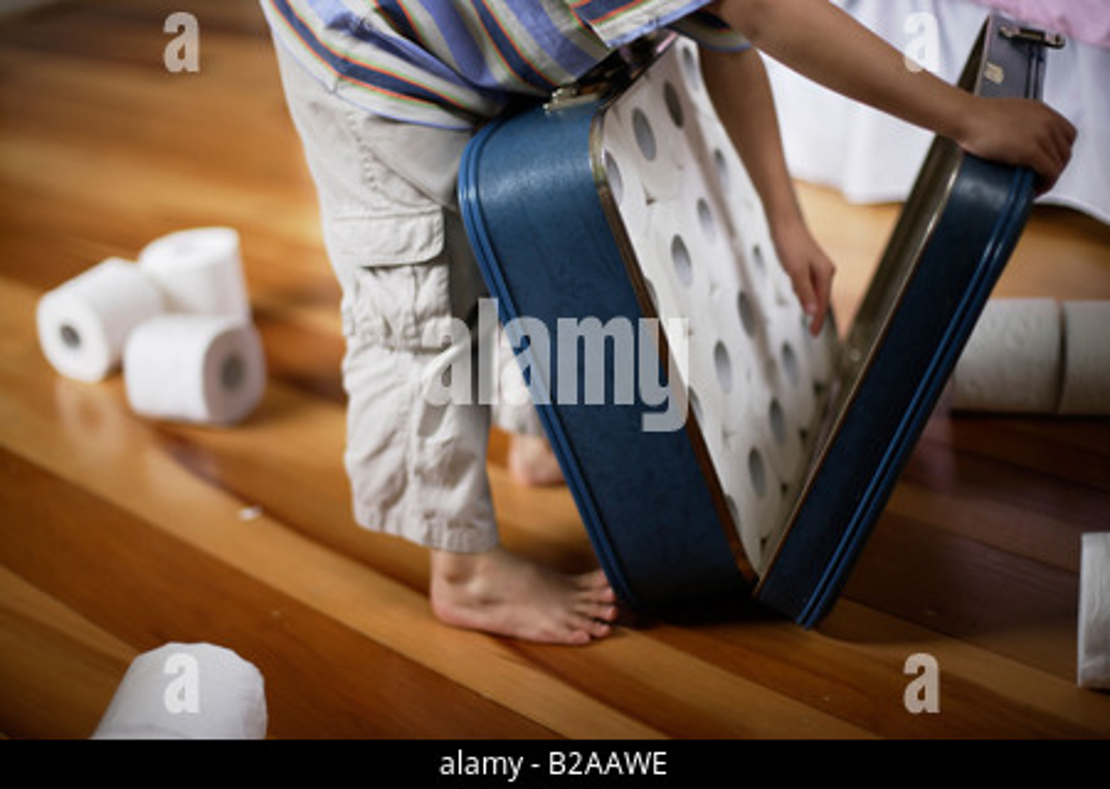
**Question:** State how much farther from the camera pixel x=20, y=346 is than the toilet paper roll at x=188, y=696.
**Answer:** 2 ft

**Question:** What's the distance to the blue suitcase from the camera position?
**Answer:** 5 ft

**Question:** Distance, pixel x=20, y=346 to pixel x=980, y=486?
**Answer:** 3 ft

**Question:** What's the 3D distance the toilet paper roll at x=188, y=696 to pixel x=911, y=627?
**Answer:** 2 ft

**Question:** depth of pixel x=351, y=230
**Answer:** 5 ft

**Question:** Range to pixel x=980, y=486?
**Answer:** 6 ft

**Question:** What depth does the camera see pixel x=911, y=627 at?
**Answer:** 5 ft

